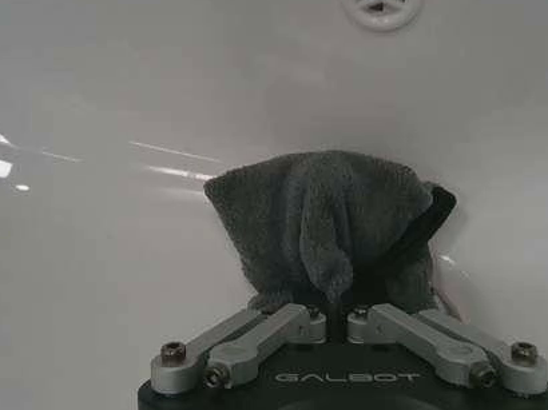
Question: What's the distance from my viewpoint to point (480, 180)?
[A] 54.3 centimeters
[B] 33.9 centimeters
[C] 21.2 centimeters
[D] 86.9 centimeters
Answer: [C]

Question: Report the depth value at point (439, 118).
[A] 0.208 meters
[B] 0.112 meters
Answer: [A]

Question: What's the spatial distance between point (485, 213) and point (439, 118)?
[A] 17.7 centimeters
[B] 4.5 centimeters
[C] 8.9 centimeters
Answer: [B]

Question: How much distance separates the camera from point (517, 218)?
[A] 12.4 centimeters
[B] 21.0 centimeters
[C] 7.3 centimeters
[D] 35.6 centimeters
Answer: [B]

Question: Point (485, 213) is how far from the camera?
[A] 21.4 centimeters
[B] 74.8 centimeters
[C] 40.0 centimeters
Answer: [A]

